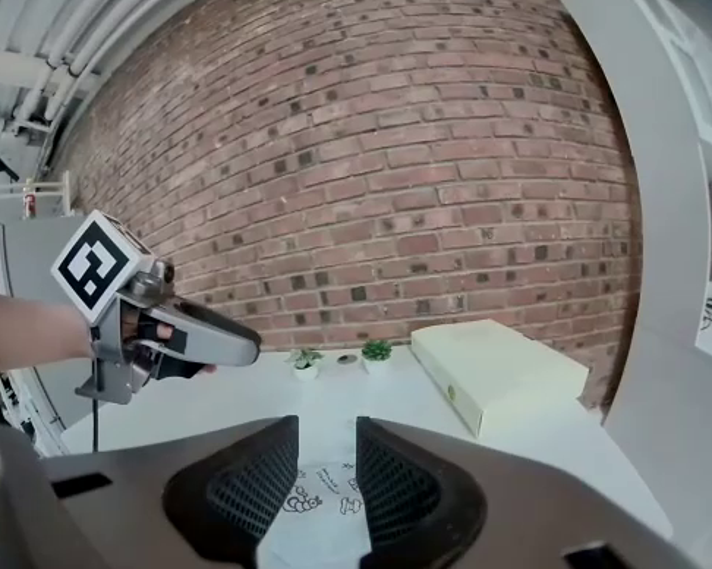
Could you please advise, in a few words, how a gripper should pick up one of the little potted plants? Gently, by the pot, keeping it upright.
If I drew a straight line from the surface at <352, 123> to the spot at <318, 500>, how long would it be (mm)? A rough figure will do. approximately 793 mm
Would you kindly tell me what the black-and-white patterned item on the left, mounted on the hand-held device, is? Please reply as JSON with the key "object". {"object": "cube with a fiducial marker"}
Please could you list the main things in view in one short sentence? I can see a brick wall, a white table, two small potted plants, a pale yellow box, a printed white item, a hand holding a gripper with a marker cube, and the dark jaws of the near gripper.
